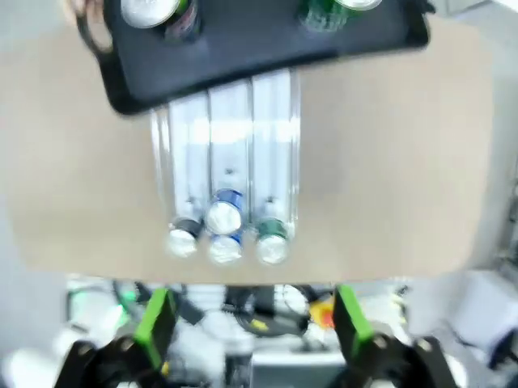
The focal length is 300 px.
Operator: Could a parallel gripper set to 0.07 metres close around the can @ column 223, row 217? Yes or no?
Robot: yes
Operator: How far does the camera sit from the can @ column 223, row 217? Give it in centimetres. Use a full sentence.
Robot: The can @ column 223, row 217 has a depth from the camera of 42.3 centimetres.
